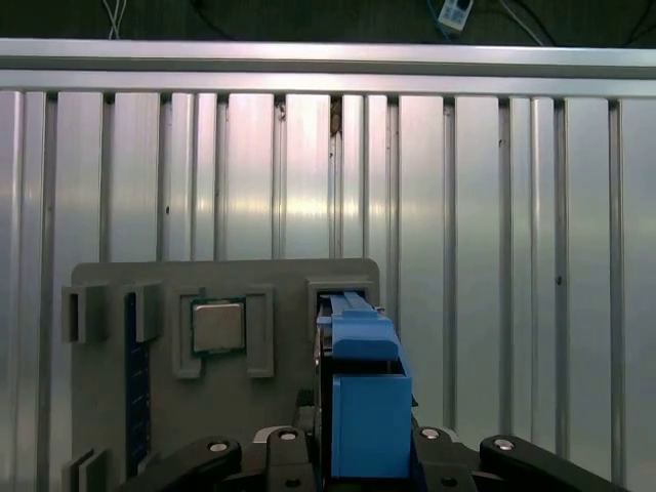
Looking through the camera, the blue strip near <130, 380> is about 25 cm away.
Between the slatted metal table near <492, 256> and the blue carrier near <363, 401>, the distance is 21 cm.
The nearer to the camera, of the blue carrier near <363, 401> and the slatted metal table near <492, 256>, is the blue carrier.
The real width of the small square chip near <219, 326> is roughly 3 cm.
